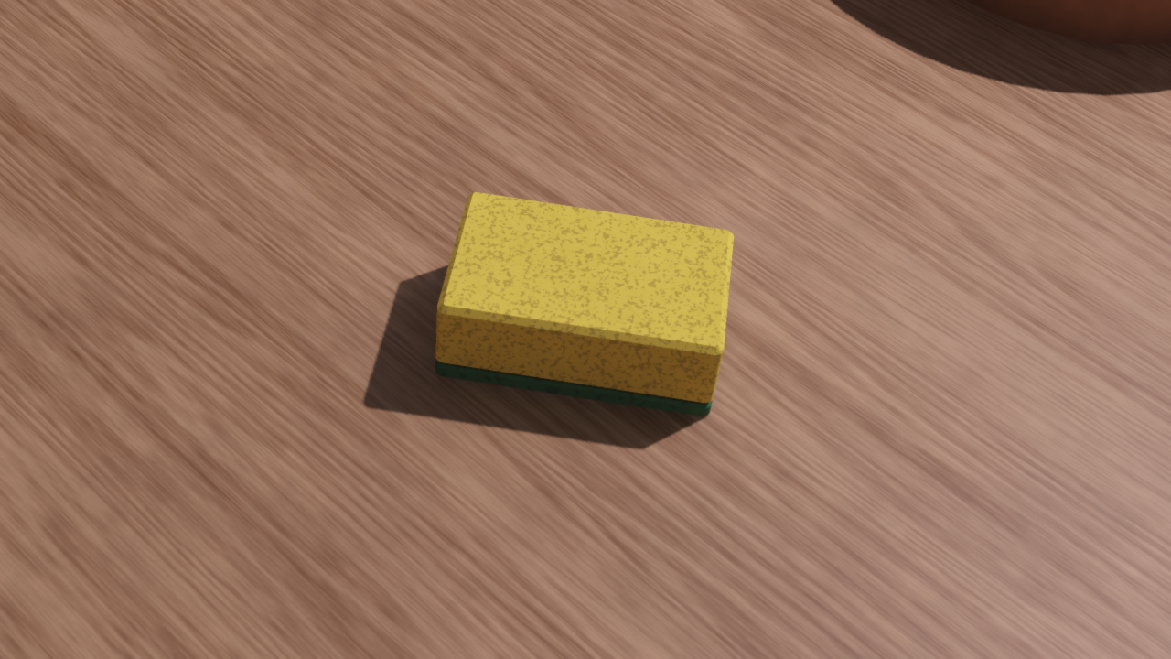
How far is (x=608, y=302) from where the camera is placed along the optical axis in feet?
1.729

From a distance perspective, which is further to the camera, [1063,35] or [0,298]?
[1063,35]

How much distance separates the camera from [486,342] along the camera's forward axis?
1.728ft

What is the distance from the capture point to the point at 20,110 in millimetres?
621

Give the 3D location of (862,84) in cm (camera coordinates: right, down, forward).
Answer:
(12.0, -10.6, 68.3)

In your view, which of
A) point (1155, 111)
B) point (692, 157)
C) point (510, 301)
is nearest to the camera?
point (510, 301)

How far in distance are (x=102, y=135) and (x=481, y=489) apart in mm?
226

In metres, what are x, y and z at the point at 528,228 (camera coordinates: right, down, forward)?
(-0.020, -0.035, 0.549)

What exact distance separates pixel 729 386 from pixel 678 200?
0.322ft

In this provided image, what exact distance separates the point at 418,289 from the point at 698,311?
0.108 meters

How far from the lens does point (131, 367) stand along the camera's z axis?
533 mm

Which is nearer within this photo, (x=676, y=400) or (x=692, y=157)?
(x=676, y=400)

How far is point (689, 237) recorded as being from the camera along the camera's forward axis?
0.553 metres

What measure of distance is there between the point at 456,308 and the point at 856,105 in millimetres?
237

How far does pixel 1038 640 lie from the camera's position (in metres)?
0.488

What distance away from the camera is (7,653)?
45.3 cm

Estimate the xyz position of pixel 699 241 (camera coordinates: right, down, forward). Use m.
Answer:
(0.040, -0.031, 0.552)

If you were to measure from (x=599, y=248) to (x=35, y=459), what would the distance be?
0.198 metres

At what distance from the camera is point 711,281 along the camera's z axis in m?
0.539

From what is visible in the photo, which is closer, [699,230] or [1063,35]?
[699,230]

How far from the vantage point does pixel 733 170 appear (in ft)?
2.081

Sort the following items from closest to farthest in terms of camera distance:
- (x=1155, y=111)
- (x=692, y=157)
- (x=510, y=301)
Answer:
(x=510, y=301) < (x=692, y=157) < (x=1155, y=111)

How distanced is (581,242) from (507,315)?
4.5 centimetres
